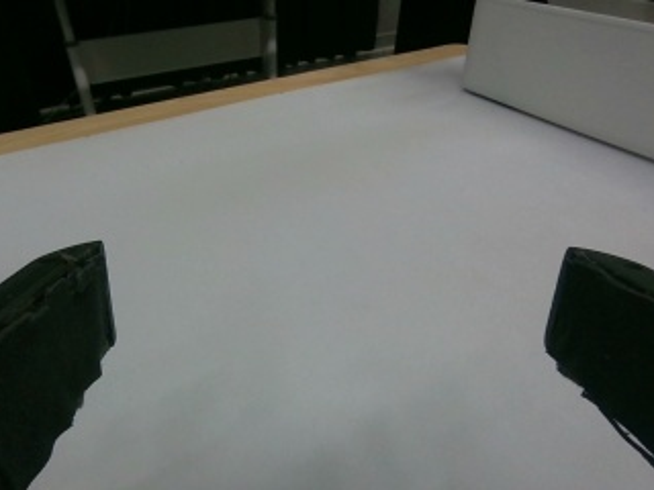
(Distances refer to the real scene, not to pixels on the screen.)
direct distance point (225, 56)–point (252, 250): 168.7 cm
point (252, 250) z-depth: 26.1 cm
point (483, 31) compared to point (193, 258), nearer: point (193, 258)
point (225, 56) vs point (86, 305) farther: point (225, 56)
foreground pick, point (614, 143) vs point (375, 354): point (375, 354)
